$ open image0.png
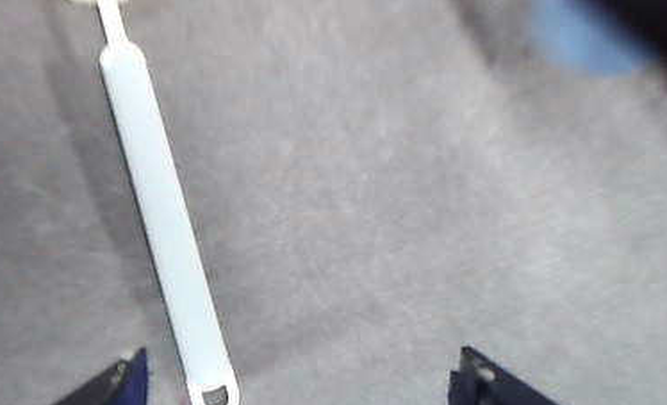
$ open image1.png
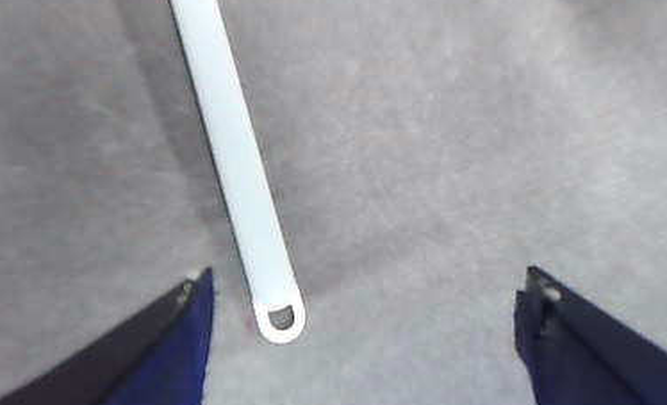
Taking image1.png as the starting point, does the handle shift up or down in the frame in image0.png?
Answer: Down.
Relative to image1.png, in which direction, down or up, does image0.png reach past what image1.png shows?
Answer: Up.
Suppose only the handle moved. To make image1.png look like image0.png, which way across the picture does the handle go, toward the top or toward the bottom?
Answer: Toward the bottom.
